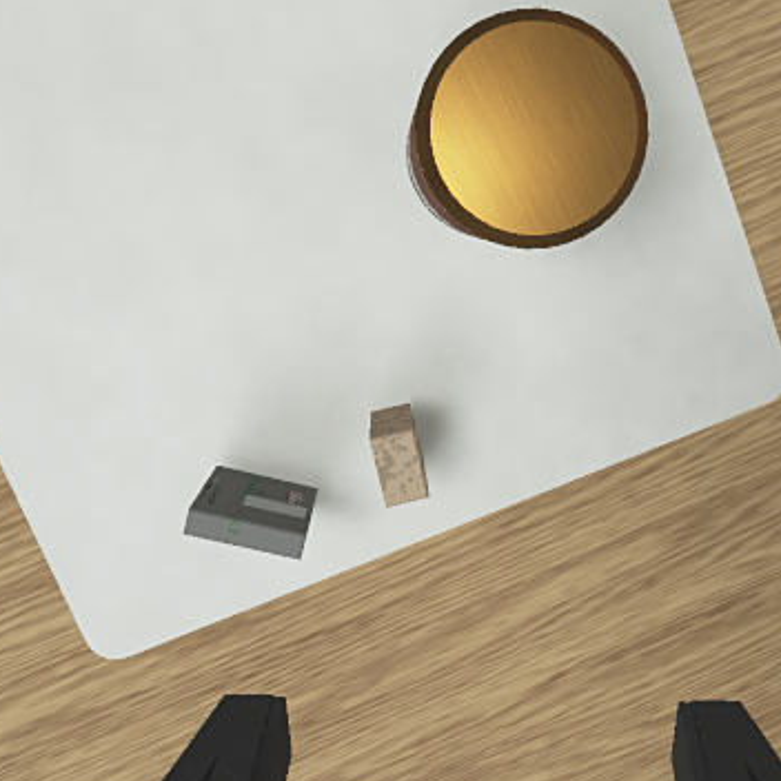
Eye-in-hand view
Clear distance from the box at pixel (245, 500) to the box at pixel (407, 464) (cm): 2.8 centimetres
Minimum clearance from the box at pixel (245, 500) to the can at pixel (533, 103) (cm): 11.8 centimetres
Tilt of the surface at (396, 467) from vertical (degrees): 90°
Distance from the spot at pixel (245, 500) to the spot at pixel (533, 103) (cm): 18.4 centimetres
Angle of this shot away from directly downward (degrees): 10°
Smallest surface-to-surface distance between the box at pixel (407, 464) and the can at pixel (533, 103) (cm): 7.1 centimetres
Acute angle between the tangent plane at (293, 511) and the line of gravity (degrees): 0°
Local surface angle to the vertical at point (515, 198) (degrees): 90°
